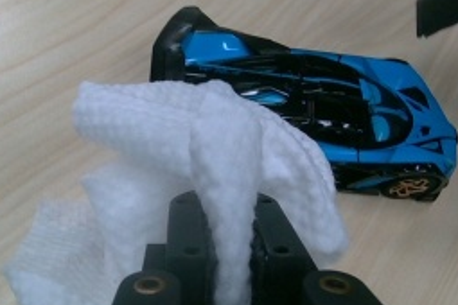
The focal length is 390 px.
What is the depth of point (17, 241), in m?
0.147
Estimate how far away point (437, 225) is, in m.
0.185
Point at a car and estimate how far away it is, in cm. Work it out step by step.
Location: (356, 99)
Endpoints: (151, 69), (455, 147)
Apparent size = sqrt((455 - 151)**2 + (147 - 69)**2) = 314 px
Actual size ~ 14.7 cm
Distance from the camera = focal length * actual size / apparent size = 390 * 14.7 / 314 = 18.3 cm
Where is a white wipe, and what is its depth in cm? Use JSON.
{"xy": [200, 140], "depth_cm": 9.4}
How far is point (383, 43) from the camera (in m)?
0.237
